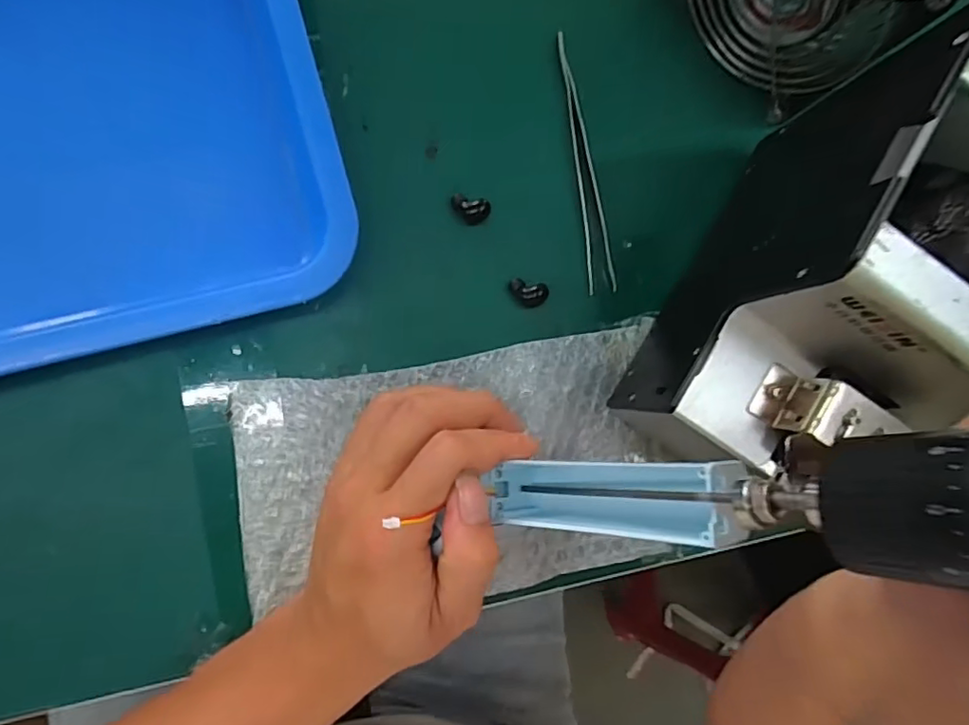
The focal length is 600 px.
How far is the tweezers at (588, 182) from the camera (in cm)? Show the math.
Opposite edges: (558, 31), (593, 294)
Physical size across the line of sight ≈ 14.7 cm
Size in pixels = sqrt((593 - 558)^2 + (294 - 31)^2) = 265 px
Distance from the camera = focal length * physical size / size in pixels = 600 * 14.7 / 265 = 33.3 cm
